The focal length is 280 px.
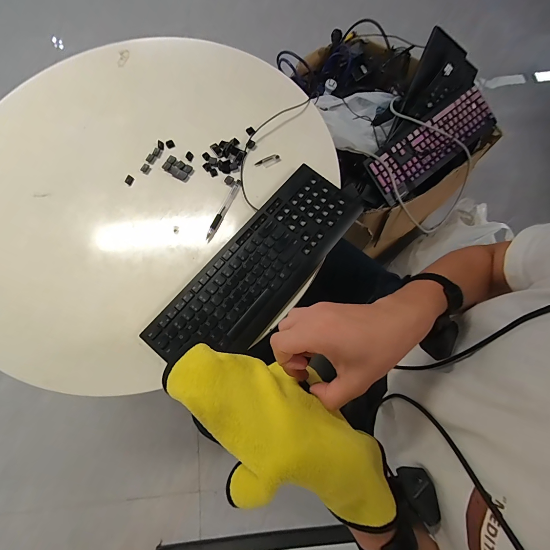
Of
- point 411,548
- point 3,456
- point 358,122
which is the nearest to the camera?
point 411,548

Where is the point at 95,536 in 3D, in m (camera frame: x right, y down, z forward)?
(-0.618, 0.896, 0.974)

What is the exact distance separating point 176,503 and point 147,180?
111.5 cm

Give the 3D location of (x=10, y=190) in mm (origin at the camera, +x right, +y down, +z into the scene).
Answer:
(-510, -163, 547)

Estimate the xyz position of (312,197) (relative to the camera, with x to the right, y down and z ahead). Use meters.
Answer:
(0.069, -0.143, 0.526)

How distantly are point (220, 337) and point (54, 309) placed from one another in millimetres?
281

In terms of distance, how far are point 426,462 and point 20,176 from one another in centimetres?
81.2

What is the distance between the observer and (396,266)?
109.8cm

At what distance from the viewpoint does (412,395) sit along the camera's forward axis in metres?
0.377

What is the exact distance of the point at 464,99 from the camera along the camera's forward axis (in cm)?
82.8

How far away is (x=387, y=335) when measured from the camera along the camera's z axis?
10.77 inches

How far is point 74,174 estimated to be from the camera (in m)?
0.562

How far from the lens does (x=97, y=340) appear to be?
0.458m

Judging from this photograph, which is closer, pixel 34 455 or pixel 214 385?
pixel 214 385

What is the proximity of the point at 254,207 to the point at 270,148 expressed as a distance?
15.4 centimetres

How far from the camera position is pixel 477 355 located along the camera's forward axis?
0.325 meters

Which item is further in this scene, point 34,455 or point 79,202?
point 34,455

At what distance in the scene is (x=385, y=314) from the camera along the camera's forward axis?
0.954ft

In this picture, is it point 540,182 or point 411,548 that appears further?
point 540,182

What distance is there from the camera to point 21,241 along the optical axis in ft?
1.682

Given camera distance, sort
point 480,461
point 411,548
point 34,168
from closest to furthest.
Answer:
point 480,461 < point 411,548 < point 34,168

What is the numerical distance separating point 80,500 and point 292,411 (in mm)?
1229

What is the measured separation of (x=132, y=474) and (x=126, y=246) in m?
1.035
